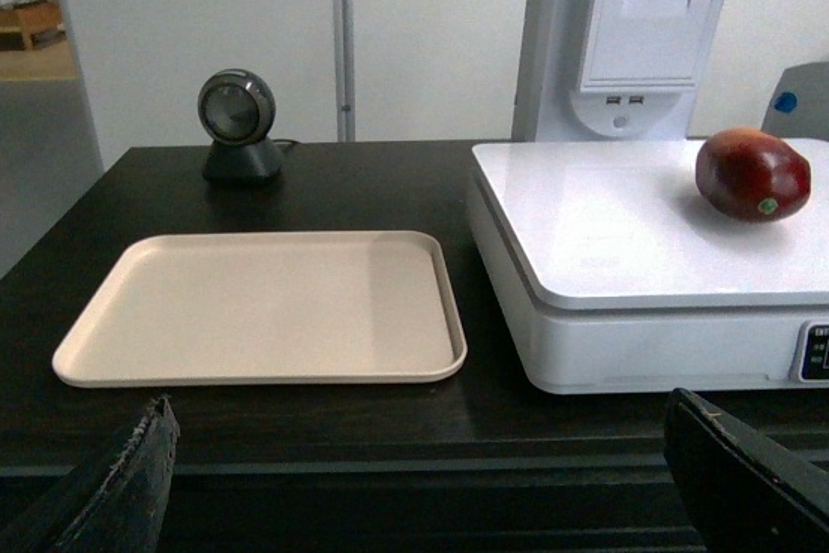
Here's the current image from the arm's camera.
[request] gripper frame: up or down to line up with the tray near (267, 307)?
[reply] In the gripper frame, the vertical direction toward the tray near (267, 307) is down.
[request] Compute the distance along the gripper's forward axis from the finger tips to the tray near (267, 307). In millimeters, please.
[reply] 354 mm from the fingertips.
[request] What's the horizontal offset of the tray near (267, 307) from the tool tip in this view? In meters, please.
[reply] Roughly 0.09 m to the left for the tray near (267, 307).
